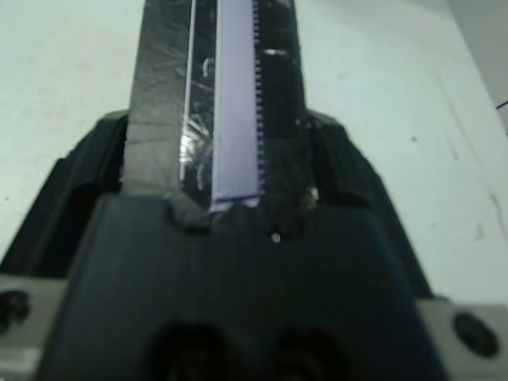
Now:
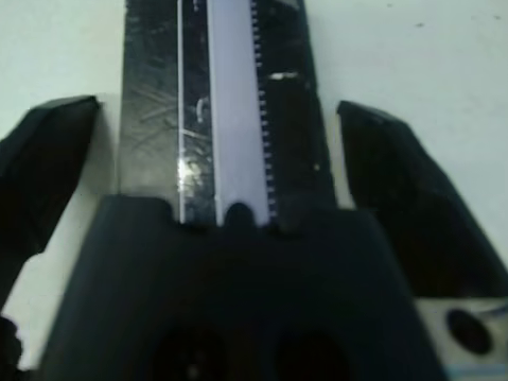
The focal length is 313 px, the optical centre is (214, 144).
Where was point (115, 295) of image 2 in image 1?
on the gripper
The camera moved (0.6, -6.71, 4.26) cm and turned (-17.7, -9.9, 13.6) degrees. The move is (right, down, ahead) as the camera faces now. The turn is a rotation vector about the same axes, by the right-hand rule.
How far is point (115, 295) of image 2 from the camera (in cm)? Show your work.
Match in image 1: it moves with the camera, so can't triangulate
Estimated depth ≈ 4.5 cm
